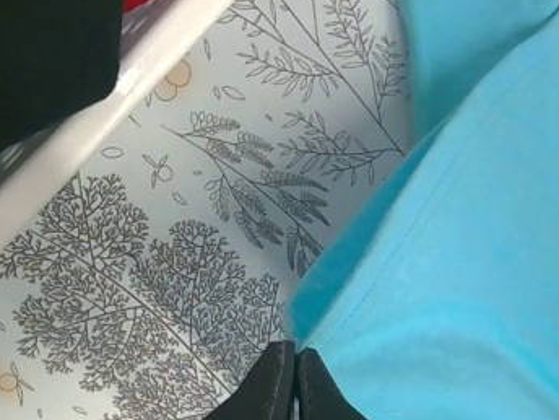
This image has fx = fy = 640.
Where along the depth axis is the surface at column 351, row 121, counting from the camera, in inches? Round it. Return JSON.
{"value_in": 10}
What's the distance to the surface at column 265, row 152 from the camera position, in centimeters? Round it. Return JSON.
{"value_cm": 25}
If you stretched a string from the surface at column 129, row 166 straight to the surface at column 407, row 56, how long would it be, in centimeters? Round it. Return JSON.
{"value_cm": 12}
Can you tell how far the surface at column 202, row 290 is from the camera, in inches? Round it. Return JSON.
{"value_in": 10}
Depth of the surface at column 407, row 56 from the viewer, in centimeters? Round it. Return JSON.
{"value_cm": 27}
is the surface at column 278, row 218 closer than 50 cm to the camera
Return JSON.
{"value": true}
